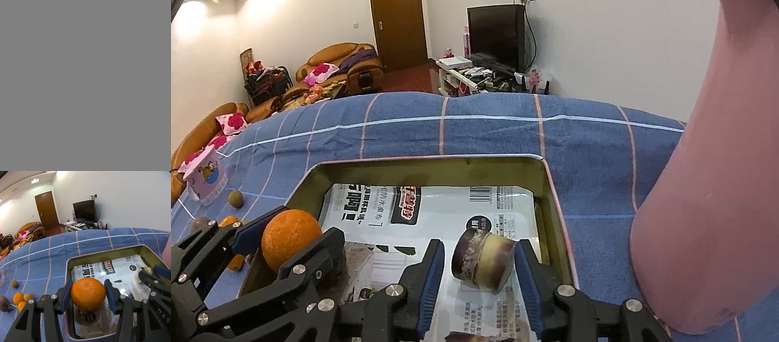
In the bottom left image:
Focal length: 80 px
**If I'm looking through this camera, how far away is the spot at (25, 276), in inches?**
8.1 in from the camera.

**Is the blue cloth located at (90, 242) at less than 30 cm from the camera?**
Yes

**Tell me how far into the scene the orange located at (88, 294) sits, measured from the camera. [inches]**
Approximately 3.1 in.

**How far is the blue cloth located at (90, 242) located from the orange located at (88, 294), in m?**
They're about 0.159 m apart.

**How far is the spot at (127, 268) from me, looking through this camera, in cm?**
Around 17.6 cm.

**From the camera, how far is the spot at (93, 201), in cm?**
It's 117.0 cm away.

